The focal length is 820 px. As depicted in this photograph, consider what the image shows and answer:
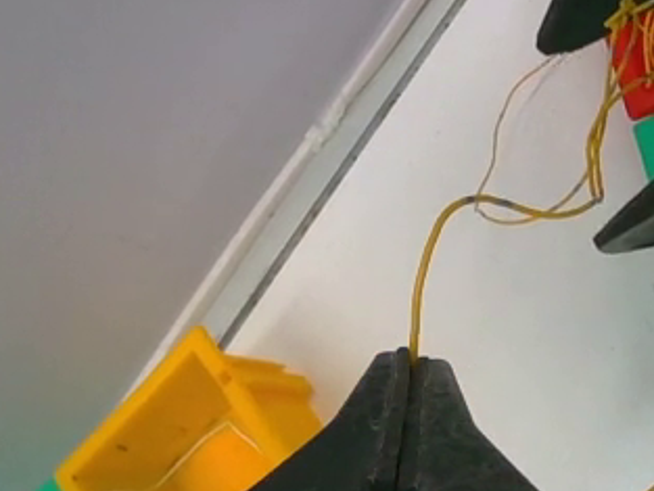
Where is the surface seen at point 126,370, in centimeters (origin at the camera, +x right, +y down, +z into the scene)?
(-12.7, 8.1, 54.6)

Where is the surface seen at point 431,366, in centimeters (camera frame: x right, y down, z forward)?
(1.7, 2.0, 13.2)

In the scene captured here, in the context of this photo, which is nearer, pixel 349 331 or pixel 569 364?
pixel 569 364

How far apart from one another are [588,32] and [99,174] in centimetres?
27.9

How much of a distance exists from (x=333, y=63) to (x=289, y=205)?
0.094 metres

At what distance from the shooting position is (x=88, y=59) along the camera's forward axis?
15.91 inches

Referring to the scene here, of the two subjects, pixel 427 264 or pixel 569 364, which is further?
pixel 427 264

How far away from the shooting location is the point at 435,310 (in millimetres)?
450

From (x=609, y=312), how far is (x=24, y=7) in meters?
0.302

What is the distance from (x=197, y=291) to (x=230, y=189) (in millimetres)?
75

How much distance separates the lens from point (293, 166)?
0.534 metres

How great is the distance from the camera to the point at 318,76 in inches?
20.08

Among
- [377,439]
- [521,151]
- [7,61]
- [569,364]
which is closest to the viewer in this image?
[377,439]

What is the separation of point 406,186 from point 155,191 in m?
0.141

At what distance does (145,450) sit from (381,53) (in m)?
0.276

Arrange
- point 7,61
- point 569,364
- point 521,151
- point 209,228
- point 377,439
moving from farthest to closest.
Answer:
point 209,228 > point 521,151 > point 569,364 > point 7,61 > point 377,439

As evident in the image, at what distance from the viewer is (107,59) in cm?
41.1

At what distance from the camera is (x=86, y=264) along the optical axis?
0.475m

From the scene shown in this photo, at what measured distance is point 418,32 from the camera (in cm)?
51.4

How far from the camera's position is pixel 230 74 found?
0.465 metres

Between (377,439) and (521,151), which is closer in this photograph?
(377,439)

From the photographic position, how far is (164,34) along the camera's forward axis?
1.390 feet

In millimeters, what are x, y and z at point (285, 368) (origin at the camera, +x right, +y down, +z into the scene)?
(-24, 74, 493)
